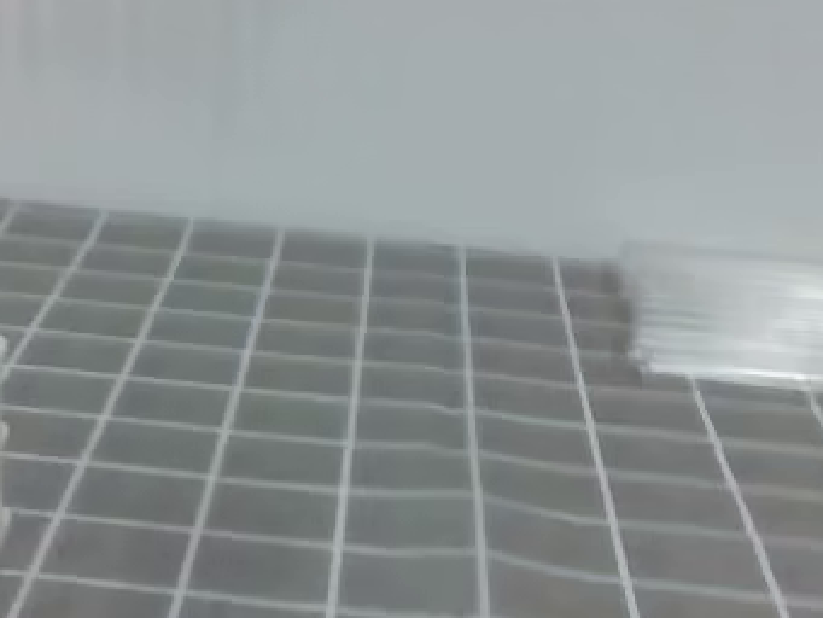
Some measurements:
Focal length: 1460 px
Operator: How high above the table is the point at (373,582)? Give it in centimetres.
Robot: 0.0
